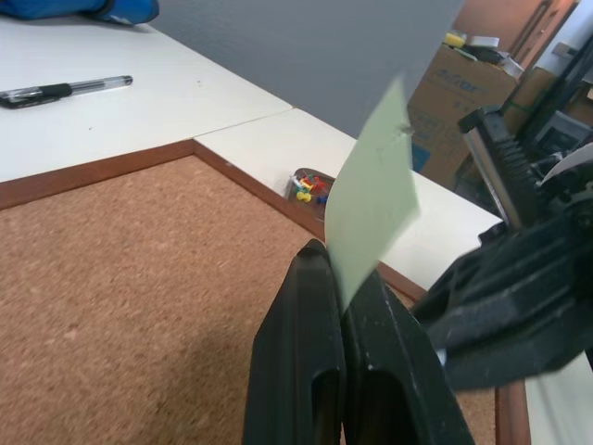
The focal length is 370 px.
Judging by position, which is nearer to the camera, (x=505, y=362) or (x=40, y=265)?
(x=505, y=362)

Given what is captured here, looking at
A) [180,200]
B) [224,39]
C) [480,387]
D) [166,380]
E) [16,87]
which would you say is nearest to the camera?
[480,387]

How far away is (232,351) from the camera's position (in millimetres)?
158

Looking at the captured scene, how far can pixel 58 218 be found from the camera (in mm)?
181

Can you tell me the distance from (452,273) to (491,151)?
6.5 centimetres

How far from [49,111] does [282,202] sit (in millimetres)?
184

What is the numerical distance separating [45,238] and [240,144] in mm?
209

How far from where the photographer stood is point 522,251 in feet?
0.312

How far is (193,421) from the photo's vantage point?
129 mm

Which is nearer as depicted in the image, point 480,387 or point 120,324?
point 480,387

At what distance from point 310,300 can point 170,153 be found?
0.231 metres

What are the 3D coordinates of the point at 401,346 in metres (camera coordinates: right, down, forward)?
(0.018, 0.021, 0.062)

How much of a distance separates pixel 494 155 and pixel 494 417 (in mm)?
139

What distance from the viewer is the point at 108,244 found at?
0.180 m

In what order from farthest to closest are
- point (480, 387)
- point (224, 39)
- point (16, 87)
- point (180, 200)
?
1. point (224, 39)
2. point (16, 87)
3. point (180, 200)
4. point (480, 387)

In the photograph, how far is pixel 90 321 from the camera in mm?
144

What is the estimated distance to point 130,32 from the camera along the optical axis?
0.502 m

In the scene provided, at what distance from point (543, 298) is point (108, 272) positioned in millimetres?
167

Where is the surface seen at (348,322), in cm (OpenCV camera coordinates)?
(1.0, 1.8, 6.6)

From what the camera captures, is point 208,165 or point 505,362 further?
point 208,165

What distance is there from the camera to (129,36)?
49.1 centimetres

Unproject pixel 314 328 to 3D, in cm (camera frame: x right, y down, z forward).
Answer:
(0.3, 1.8, 6.4)

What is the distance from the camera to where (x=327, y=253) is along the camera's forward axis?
87 mm
